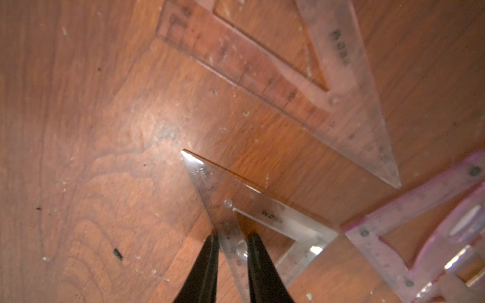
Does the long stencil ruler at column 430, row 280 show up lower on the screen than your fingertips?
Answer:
Yes.
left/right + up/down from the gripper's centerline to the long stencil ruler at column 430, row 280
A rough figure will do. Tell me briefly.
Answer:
Correction is 114 millimetres right and 21 millimetres down.
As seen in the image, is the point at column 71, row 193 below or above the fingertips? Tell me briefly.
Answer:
The point at column 71, row 193 appears above the fingertips in the image.
